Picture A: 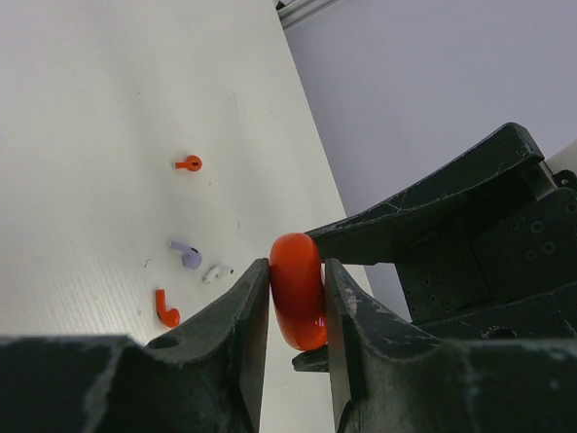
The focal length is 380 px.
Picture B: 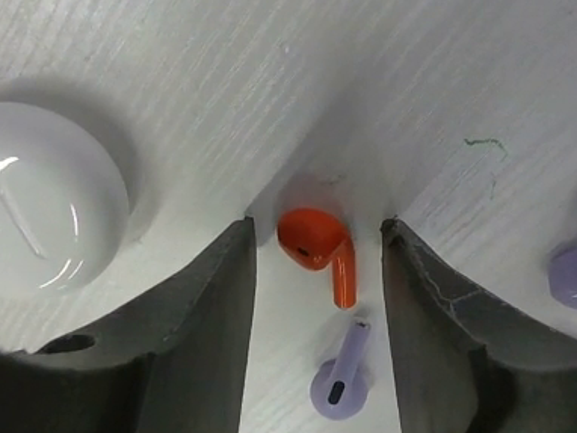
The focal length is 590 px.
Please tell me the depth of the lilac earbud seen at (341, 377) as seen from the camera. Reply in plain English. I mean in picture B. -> The range from the camera to the lilac earbud seen at (341, 377) is 6.4 inches.
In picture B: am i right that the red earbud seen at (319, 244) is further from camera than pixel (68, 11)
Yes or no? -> yes
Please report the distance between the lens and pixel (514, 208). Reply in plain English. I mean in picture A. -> From where the picture was taken, pixel (514, 208) is about 6.6 inches away.
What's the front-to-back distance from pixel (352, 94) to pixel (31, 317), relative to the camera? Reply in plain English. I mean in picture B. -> Behind pixel (352, 94), at a greater camera distance, sits pixel (31, 317), by 1.7 inches.
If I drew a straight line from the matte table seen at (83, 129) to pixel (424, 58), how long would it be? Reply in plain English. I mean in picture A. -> A straight line from the matte table seen at (83, 129) to pixel (424, 58) would be 24.8 inches long.
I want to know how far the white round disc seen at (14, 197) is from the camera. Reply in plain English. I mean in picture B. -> The depth of the white round disc seen at (14, 197) is 5.2 inches.
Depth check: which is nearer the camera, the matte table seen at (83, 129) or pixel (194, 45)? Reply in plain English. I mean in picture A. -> From the camera's viewpoint, the closer of the matte table seen at (83, 129) and pixel (194, 45) is the matte table seen at (83, 129).
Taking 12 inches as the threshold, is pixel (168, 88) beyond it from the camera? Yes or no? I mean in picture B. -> no
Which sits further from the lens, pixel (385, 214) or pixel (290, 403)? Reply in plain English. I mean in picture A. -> Measured from the camera, the farther of pixel (290, 403) and pixel (385, 214) is pixel (290, 403).
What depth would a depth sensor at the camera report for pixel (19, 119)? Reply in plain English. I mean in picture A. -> Along the camera's viewing axis, pixel (19, 119) is 9.6 inches out.
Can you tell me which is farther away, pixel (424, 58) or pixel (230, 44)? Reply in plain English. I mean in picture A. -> Of pixel (424, 58) and pixel (230, 44), the one farther from the camera is pixel (424, 58).
